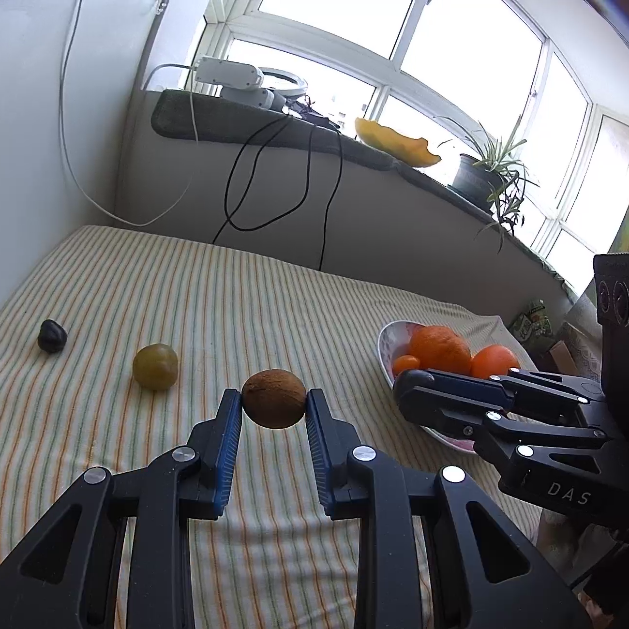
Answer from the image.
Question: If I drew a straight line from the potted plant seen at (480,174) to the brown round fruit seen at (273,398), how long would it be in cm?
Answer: About 70.9 centimetres

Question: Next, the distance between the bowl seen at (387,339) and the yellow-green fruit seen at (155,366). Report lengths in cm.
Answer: About 21.7 centimetres

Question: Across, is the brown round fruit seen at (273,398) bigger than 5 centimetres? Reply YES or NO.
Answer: NO

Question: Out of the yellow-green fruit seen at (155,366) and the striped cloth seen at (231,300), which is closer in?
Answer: The yellow-green fruit

